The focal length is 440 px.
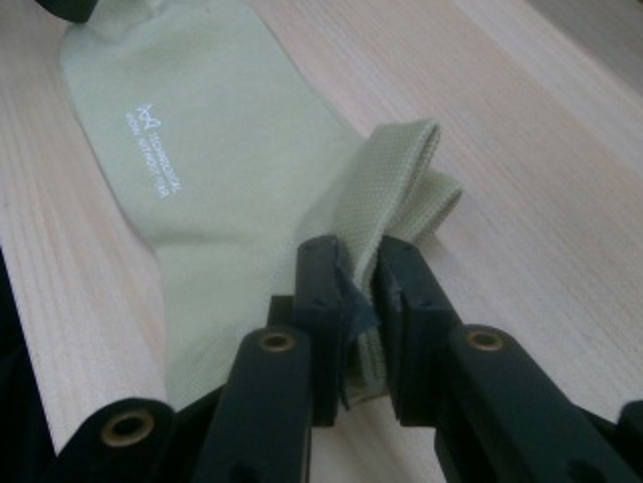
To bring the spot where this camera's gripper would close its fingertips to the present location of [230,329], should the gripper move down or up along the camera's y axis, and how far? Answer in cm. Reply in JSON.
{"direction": "down", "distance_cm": 1.9}

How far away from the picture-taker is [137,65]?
6.87 inches

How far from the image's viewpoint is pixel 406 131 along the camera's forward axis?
101 mm

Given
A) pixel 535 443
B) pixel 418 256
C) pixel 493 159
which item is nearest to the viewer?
pixel 535 443

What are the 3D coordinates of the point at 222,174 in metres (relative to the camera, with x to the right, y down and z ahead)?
(-0.035, -0.023, 0.151)

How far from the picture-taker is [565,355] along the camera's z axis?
0.392 feet

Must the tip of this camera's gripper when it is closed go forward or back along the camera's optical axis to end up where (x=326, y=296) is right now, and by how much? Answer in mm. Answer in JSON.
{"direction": "back", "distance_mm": 40}

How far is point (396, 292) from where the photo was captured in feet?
0.252

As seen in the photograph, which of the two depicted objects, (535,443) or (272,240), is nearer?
(535,443)

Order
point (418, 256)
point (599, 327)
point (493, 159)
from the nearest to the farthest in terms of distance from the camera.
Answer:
point (418, 256) < point (599, 327) < point (493, 159)

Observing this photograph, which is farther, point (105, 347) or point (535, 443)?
point (105, 347)

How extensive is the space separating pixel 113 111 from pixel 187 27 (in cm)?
4.9

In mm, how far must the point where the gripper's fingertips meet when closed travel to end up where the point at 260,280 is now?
32

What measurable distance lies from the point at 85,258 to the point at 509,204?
0.453ft

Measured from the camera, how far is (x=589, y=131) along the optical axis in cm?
14.6

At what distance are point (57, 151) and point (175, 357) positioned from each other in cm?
9.4

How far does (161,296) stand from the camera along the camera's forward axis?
0.443 ft

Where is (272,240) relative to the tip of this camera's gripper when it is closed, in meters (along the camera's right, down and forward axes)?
(-0.022, -0.007, 0.025)

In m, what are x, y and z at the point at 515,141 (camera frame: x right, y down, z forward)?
(0.065, -0.033, 0.147)

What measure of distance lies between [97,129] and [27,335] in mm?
78

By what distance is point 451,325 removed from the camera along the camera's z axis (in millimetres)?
70

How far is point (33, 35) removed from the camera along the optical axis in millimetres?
186

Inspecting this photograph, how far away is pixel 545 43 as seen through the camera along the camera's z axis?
0.162m

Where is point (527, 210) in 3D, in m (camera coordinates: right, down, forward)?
(0.064, -0.010, 0.137)

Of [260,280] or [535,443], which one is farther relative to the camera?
[260,280]

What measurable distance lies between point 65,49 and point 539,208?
7.68 inches

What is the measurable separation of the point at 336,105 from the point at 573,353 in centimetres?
10.9
